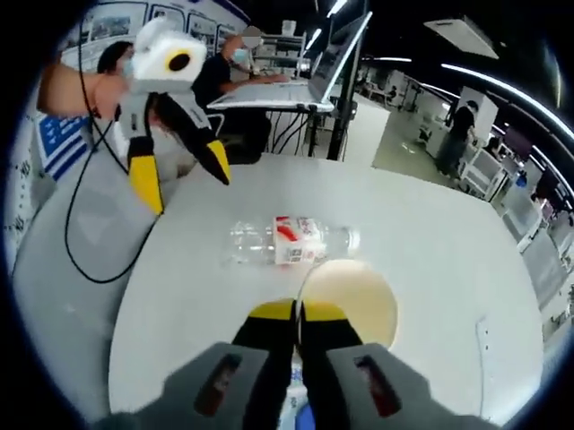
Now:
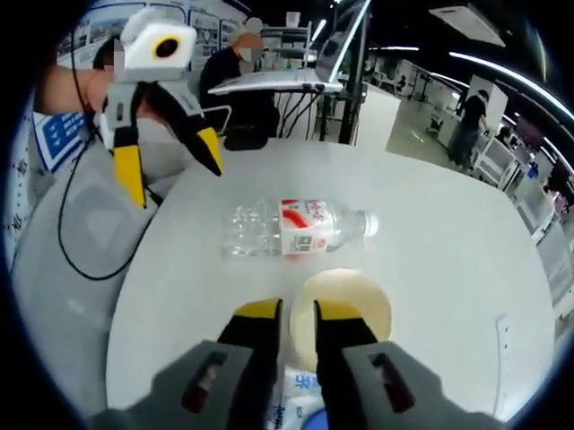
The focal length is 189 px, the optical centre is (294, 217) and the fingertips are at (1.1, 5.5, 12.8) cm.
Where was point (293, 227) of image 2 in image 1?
[286, 240]
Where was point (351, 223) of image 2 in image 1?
[336, 238]
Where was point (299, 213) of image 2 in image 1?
[291, 229]
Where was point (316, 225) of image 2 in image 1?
[305, 239]
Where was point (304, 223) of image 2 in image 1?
[295, 237]
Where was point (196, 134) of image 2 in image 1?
[206, 146]
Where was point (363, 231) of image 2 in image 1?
[347, 245]
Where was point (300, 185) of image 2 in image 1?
[292, 201]
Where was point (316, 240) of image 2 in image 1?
[305, 252]
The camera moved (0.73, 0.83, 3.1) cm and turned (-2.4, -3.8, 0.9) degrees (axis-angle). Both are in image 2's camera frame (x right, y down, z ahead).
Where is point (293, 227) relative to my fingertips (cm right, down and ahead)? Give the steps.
In image 1: (286, 240)
Lens distortion: small
With the camera's turn undone = (286, 240) rotated by (2.4, 3.8, -0.9) degrees = (299, 232)
Parallax in x = 299 - 293 = 6 px, too small to triangulate
Estimated depth ≈ 18.1 cm
Right of the camera = (x - centre x) * depth / focal length = (293 - 294) * 18.1 / 189 = -0.1 cm
Down from the camera = (y - centre y) * depth / focal length = (227 - 217) * 18.1 / 189 = 1.0 cm
From the fingertips = (right, down, depth) - fingertips = (-0.1, 1.0, 18.1) - (1.1, 5.5, 12.8) = (-1.2, -4.5, 5.3) cm
Is that point where the fingertips would close? no
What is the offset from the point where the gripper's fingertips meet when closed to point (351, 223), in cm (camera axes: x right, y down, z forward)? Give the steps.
In image 1: (336, 238)
Lens distortion: small
With the camera's turn undone = (336, 238) rotated by (2.4, 3.8, -0.9) degrees = (349, 230)
Parallax in y = 230 - 223 = 7 px, too small to triangulate
Estimated depth ≈ 19.9 cm
Right of the camera = (x - centre x) * depth / focal length = (351 - 294) * 19.9 / 189 = 6.0 cm
Down from the camera = (y - centre y) * depth / focal length = (223 - 217) * 19.9 / 189 = 0.6 cm
From the fingertips = (right, down, depth) - fingertips = (6.0, 0.6, 19.9) - (1.1, 5.5, 12.8) = (4.9, -4.9, 7.1) cm
Is that point where the fingertips would close? no
